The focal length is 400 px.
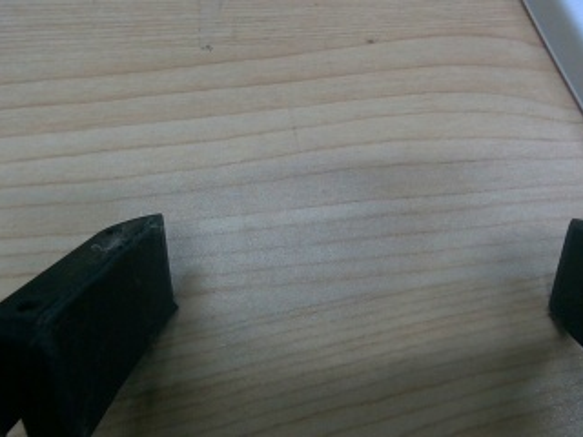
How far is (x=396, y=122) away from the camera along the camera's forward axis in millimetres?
117

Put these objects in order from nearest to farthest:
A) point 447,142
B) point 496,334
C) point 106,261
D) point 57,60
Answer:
1. point 106,261
2. point 496,334
3. point 447,142
4. point 57,60

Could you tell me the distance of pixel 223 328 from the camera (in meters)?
0.095

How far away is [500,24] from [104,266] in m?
0.144

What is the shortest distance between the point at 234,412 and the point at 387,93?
98mm

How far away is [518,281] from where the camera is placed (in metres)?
0.094

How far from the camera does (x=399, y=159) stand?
0.112 metres

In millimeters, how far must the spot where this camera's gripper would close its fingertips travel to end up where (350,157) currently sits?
25

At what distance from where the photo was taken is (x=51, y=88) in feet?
0.429

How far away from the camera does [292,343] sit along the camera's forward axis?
9.3cm

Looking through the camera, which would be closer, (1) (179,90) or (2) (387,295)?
(2) (387,295)

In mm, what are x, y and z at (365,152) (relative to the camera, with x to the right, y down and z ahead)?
(22, -19, 113)

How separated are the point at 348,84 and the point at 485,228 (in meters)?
0.061

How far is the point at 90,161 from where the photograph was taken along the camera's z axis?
118mm

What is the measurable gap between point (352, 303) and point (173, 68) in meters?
0.094

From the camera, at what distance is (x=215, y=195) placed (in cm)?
11.0

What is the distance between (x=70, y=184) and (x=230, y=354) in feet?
0.218

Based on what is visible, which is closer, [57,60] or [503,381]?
[503,381]

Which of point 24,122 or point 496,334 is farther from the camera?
point 24,122

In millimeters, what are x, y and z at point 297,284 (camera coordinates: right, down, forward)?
(2, 16, 98)

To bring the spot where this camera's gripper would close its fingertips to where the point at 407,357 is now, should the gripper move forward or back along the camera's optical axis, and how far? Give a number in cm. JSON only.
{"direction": "back", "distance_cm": 2.3}

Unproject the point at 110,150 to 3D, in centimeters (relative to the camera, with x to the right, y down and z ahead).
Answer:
(-5.2, -2.0, 11.9)

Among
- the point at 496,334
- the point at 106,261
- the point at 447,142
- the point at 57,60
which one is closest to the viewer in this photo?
the point at 106,261

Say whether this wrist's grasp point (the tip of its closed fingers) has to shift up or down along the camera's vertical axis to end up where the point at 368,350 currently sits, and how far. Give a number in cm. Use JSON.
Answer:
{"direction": "down", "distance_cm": 2.3}

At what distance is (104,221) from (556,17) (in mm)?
156

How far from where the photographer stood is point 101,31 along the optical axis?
0.141 metres

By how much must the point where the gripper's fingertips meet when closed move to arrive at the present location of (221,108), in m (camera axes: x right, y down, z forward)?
(-0.040, -0.041, 0.011)
